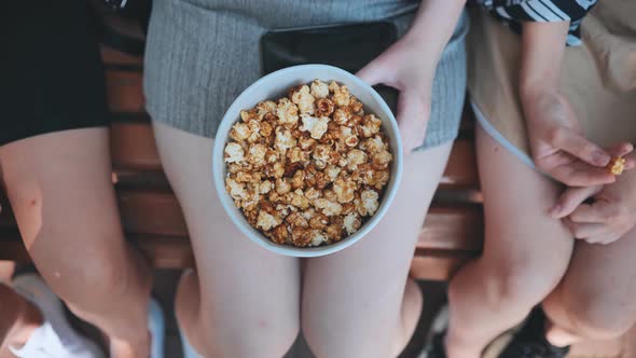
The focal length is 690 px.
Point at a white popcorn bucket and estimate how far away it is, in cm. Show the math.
Position in the image: (279, 91)
Endpoints: (251, 239), (350, 73)
Apparent size = √((350 − 251)² + (239 − 73)²) = 193 px
Real size ≈ 18.5 cm
Distance from the camera = focal length × real size ÷ apparent size = 690 × 18.5 ÷ 193 = 66.1 cm
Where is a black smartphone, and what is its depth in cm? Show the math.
Position in the image: (330, 49)
Endpoints: (260, 45), (392, 43)
Apparent size = √((392 − 260)² + (45 − 43)²) = 132 px
Real size ≈ 13.8 cm
Distance from the camera = focal length × real size ÷ apparent size = 690 × 13.8 ÷ 132 = 72.1 cm
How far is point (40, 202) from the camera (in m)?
0.818
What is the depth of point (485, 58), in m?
0.842
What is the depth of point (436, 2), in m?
0.744
